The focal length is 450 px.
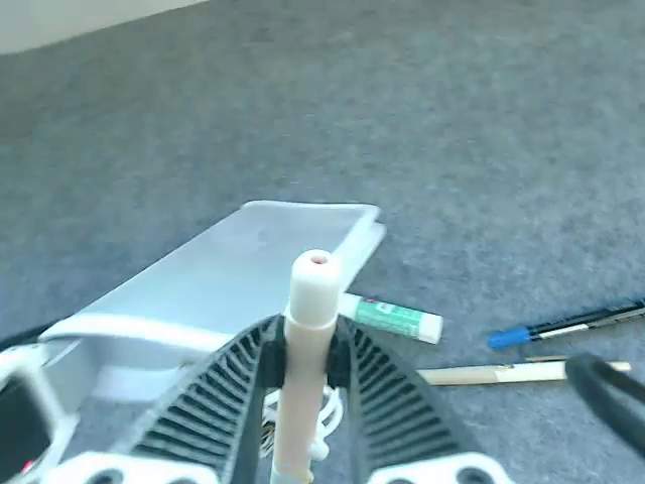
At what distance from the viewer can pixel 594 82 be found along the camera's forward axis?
0.337 metres

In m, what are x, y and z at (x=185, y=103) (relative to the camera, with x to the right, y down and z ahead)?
(-0.153, -0.144, 0.470)

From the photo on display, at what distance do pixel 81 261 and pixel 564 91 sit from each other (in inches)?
18.16

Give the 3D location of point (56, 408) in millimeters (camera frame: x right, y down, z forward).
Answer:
(-112, 67, 184)

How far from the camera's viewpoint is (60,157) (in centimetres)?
51.2

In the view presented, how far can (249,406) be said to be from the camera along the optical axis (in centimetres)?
9.5

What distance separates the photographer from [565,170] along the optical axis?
0.326m

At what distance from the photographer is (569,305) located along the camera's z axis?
0.301m

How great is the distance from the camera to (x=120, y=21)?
54.7cm

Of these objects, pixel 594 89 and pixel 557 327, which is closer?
pixel 557 327

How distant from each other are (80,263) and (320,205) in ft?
0.851

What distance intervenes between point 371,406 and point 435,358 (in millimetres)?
237

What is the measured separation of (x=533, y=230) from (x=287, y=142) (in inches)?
8.71

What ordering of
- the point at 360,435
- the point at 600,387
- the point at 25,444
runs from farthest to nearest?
the point at 600,387
the point at 25,444
the point at 360,435

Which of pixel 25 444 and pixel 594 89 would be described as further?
pixel 594 89

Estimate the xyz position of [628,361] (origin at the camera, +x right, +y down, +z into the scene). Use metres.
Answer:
(0.182, 0.074, 0.282)

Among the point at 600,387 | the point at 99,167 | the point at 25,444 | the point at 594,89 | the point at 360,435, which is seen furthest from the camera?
the point at 99,167

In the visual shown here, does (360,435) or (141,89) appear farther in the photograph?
(141,89)

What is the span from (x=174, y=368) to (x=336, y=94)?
28.9 cm

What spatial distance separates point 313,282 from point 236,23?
44.8 centimetres

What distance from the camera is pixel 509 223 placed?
0.329m

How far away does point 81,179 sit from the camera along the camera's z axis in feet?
1.610

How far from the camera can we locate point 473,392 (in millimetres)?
305
